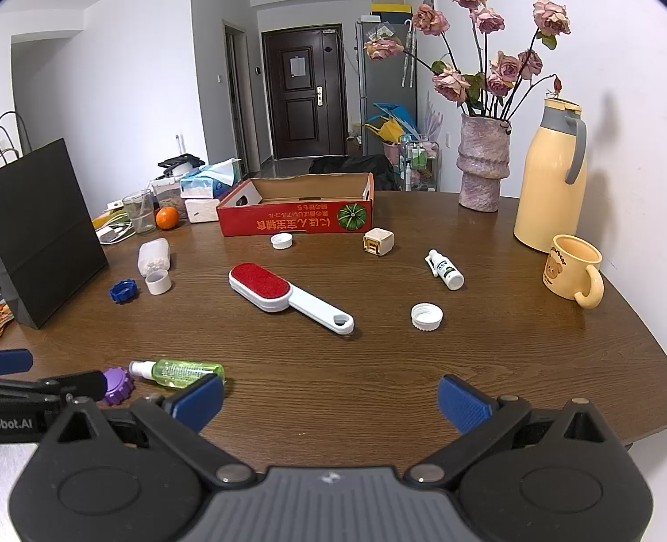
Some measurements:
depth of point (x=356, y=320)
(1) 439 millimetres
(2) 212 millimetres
1

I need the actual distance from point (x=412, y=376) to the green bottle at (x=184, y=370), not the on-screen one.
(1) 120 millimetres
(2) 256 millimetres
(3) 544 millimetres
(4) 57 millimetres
2

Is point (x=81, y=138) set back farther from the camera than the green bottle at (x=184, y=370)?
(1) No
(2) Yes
2

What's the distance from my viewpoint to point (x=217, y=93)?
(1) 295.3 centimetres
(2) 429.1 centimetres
1

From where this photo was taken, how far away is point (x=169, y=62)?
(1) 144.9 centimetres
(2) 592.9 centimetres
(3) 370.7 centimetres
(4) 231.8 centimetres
4

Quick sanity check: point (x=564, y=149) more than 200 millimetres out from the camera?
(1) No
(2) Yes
2

